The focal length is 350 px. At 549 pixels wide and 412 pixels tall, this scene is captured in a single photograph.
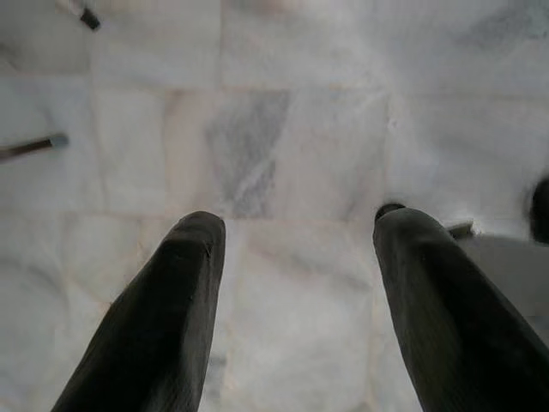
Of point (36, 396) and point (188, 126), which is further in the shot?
point (36, 396)

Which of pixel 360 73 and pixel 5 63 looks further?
pixel 5 63

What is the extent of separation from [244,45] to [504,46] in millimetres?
453

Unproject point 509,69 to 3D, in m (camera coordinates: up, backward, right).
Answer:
(0.236, -0.590, 0.396)

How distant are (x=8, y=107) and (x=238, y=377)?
828 millimetres

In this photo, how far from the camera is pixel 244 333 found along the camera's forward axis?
2.330 ft

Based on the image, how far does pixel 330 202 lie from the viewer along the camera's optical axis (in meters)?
0.655

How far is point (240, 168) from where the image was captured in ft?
2.214

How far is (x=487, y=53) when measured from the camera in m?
0.592

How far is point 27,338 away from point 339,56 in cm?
96.3

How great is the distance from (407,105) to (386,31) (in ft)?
0.443

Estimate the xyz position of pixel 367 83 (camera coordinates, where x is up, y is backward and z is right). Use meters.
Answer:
(0.222, -0.623, 0.160)

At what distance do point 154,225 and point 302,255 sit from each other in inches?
12.27

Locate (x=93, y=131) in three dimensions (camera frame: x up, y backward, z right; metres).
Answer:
(0.163, -0.747, -0.400)

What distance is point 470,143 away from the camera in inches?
23.96

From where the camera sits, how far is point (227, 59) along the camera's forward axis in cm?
65.6

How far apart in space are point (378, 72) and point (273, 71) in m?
0.191

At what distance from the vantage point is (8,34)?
82.0 centimetres

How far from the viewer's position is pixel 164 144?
696 mm

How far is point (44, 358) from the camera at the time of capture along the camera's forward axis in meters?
0.844

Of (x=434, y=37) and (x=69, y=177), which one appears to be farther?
(x=69, y=177)
